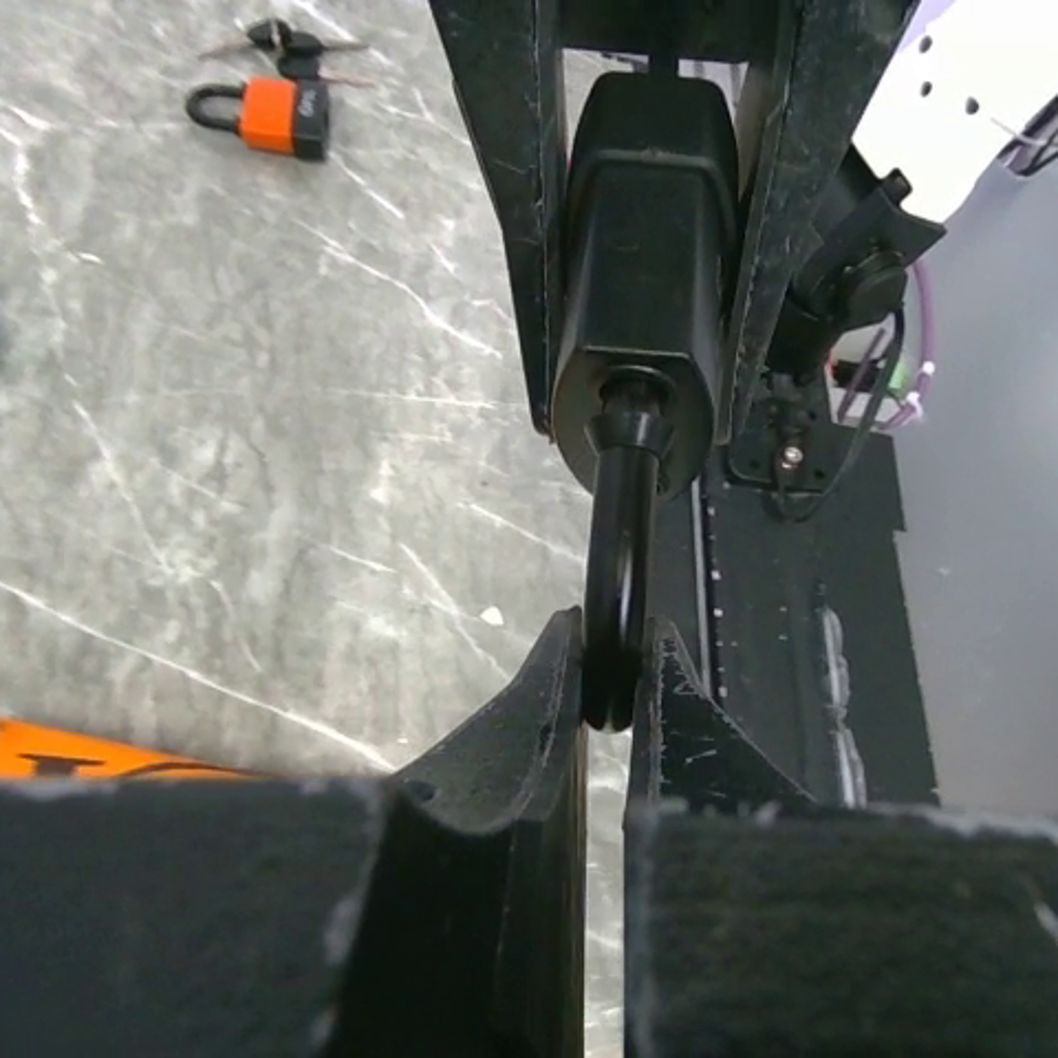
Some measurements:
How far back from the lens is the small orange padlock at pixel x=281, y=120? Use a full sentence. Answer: The small orange padlock at pixel x=281, y=120 has a depth from the camera of 46.3 cm.
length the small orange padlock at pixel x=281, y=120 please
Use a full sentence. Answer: The span of the small orange padlock at pixel x=281, y=120 along its longest direction is 7.5 cm.
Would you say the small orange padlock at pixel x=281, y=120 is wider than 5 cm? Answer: no
